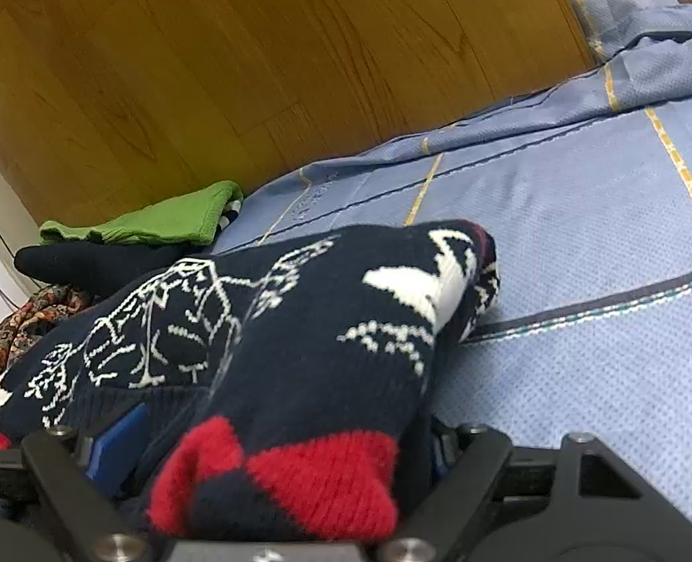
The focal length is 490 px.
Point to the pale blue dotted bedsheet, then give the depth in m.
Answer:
[604,297], 0.159 m

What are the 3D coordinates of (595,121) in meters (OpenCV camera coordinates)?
(0.153, -0.095, 0.260)

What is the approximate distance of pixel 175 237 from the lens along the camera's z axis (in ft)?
1.517

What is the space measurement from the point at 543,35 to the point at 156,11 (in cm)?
37.7

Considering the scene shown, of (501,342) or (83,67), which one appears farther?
(83,67)

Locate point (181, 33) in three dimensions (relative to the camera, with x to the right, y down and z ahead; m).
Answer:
(-0.162, -0.260, 0.448)

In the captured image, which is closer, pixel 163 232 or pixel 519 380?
pixel 519 380

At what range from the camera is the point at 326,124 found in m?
0.471

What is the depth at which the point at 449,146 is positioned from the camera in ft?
1.161

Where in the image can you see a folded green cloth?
(150, 223)

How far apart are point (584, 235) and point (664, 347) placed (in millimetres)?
72

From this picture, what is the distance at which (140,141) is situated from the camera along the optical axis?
1.791ft

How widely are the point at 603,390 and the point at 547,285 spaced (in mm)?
57

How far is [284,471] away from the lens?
3.01 inches

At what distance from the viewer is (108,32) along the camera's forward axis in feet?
1.512

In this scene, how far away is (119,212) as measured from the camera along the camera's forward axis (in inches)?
24.39

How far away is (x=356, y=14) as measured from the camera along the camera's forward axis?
0.394 meters

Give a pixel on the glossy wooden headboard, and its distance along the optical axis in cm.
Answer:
[241, 33], 43.6 cm

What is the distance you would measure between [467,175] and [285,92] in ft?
0.810

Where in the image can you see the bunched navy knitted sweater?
(276, 329)

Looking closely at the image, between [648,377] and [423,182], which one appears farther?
[423,182]
